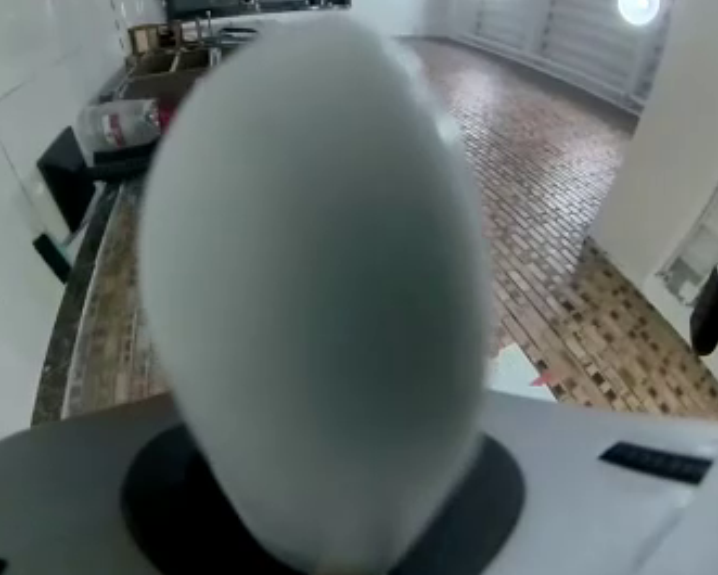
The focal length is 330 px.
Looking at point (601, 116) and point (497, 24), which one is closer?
point (601, 116)

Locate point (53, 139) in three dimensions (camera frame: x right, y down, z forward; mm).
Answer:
(-1334, -565, 956)

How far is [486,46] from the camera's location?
4.704 meters

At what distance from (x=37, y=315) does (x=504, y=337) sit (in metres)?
1.680

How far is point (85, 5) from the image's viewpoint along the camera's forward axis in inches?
41.32

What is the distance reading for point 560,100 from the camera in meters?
3.061

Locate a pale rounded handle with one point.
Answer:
[315,298]

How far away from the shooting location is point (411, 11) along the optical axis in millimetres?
4635

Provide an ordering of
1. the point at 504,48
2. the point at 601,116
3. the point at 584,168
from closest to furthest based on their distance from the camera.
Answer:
the point at 584,168 → the point at 601,116 → the point at 504,48

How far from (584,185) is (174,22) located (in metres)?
3.923

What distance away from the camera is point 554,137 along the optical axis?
7.705ft

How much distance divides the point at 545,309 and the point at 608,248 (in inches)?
23.76

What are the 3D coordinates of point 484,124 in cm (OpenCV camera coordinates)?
(106.8, -126.5, 239.2)

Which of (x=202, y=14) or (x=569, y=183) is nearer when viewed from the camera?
(x=569, y=183)

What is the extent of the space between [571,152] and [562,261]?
1.333 m

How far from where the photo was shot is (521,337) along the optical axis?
119.9 centimetres

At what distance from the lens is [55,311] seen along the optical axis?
99.1cm

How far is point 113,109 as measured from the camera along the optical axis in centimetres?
123.2
